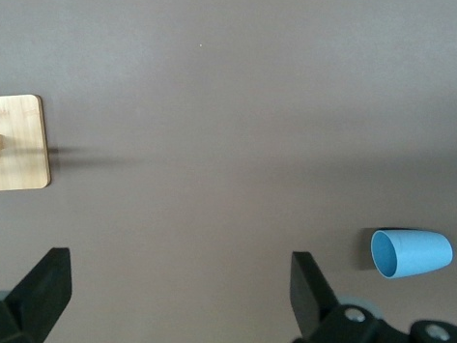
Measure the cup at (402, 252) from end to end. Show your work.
Actual size ≈ 12.4 cm
Edges: (372, 254), (452, 251)
Apparent size = √((452 − 372)² + (254 − 251)²) = 80 px
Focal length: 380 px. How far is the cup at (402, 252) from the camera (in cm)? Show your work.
Depth = focal length × actual size ÷ apparent size = 380 × 12.4 ÷ 80 = 58.9 cm
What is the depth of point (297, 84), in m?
0.62
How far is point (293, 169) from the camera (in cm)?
64.1
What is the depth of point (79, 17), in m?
0.61
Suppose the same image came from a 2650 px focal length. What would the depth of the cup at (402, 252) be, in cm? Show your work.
Depth = focal length × actual size ÷ apparent size = 2650 × 12.4 ÷ 80 = 410.8 cm
